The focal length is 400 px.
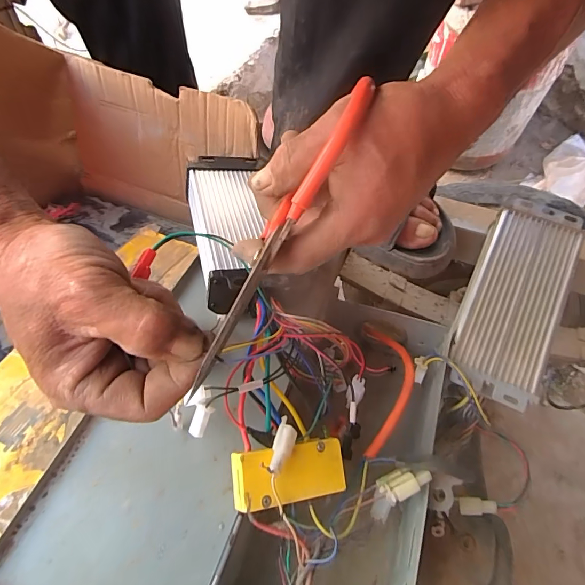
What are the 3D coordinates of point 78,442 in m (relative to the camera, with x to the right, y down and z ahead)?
(-0.152, 0.106, 0.286)

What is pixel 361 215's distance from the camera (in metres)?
0.219

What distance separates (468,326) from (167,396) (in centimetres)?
29.2

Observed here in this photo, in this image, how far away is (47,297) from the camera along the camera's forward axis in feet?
0.586

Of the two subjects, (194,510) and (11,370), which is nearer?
(194,510)

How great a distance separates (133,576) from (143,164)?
0.413 m

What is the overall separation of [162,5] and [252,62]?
55.8 centimetres

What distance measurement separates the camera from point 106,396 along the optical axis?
19.3 cm

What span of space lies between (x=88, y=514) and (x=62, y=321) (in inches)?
6.27

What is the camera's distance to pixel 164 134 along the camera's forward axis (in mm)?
446

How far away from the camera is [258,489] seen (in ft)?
0.879

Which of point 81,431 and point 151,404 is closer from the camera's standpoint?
point 151,404

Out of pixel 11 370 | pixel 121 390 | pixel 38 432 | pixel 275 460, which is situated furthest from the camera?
pixel 11 370

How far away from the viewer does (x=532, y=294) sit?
0.388 m

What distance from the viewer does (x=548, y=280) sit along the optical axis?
0.390 metres

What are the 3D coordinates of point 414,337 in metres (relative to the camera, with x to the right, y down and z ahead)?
(0.127, 0.047, 0.419)

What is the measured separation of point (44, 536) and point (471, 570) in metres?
0.400

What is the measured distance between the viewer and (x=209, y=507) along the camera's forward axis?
0.909 ft

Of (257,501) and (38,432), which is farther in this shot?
(38,432)

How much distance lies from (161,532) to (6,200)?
22.1 centimetres

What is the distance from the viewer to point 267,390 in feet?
0.951

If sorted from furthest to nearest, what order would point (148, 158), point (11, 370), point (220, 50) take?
point (220, 50) > point (148, 158) > point (11, 370)

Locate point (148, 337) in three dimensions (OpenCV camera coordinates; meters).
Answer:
(-0.064, 0.020, 0.178)
